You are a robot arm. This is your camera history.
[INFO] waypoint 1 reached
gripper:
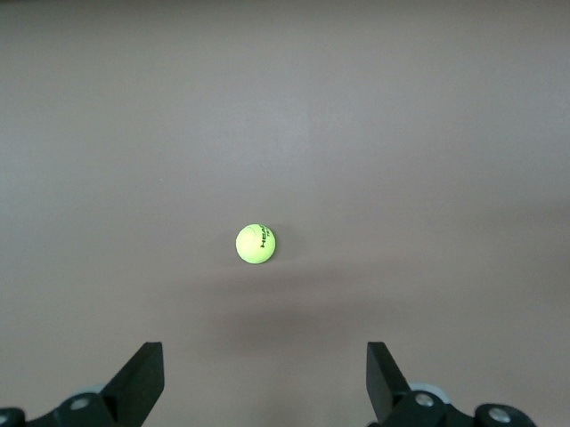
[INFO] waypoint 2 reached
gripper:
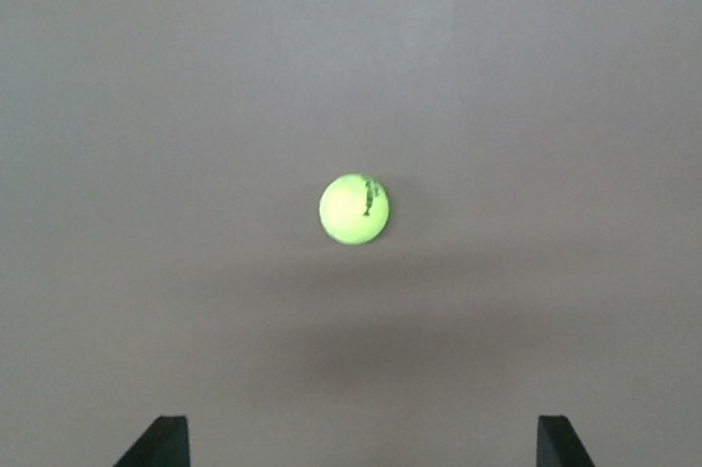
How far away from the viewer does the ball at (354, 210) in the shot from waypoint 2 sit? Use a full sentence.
The ball at (354, 210) in the shot from waypoint 2 appears at a camera distance of 543 mm.

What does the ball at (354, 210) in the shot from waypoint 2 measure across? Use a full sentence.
From the image, the width of the ball at (354, 210) in the shot from waypoint 2 is estimated at 66 mm.

